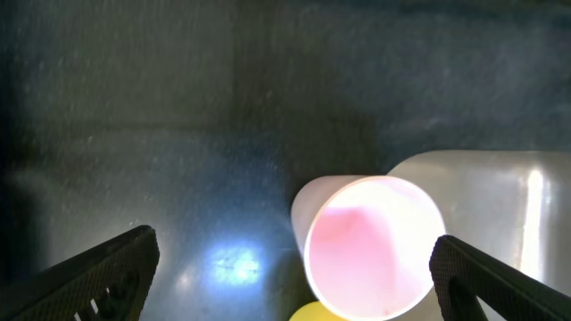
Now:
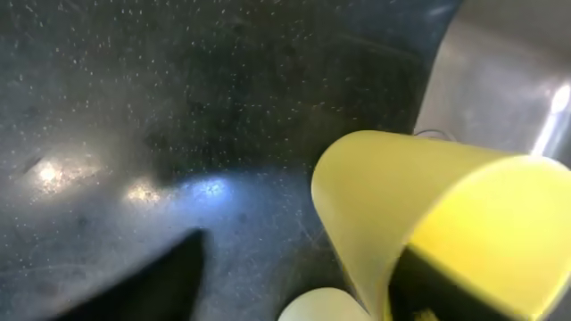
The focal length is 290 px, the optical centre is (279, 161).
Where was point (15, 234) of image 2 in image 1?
out of view
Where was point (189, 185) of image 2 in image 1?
out of view
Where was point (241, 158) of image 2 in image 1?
out of view
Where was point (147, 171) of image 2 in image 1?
out of view
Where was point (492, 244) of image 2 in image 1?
out of view
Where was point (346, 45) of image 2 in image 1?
[285, 253]
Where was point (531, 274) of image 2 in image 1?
out of view
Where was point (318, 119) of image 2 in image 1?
[276, 302]
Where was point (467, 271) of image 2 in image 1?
out of view
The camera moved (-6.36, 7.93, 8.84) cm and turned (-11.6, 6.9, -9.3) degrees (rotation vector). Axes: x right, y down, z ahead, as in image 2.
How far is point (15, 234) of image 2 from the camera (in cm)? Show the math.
Same point in image 1: out of view, so can't triangulate
Estimated depth ≈ 11.8 cm
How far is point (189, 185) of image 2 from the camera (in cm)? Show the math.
Same point in image 1: out of view, so can't triangulate
Estimated depth ≈ 13.6 cm
